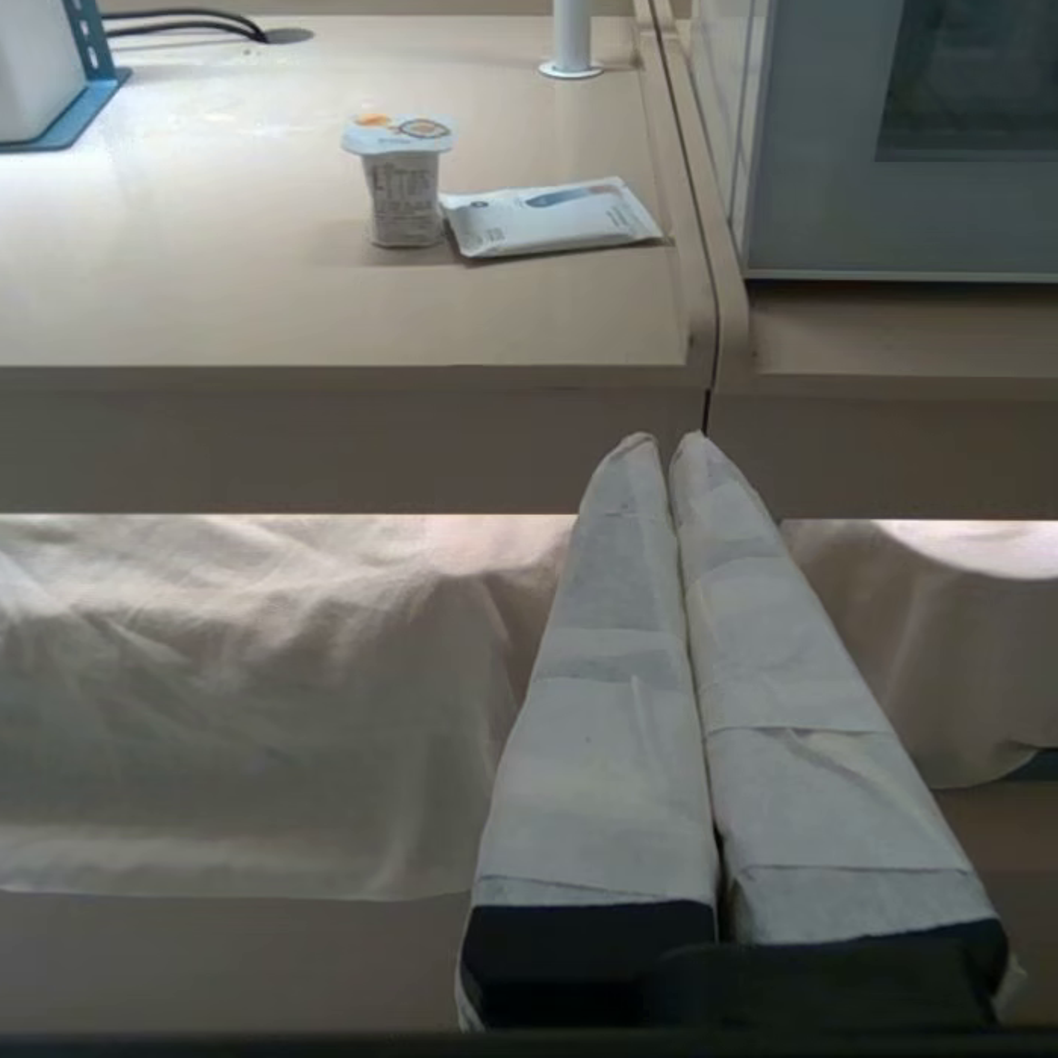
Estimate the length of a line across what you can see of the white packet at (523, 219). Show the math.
Real span ≈ 12.0 cm
Endpoints: (451, 227), (644, 208)
Span in the image = √((644 - 451)² + (227 - 208)²) = 194 px
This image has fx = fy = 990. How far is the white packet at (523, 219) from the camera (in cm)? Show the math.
Distance from the camera = focal length · real span / span in the image = 990 · 12.0 / 194 = 61.2 cm
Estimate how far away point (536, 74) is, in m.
0.85
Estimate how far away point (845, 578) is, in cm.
81.6
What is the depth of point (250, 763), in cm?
81.7
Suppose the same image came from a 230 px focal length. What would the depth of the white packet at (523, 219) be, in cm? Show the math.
Distance from the camera = focal length · real span / span in the image = 230 · 12.0 / 194 = 14.2 cm
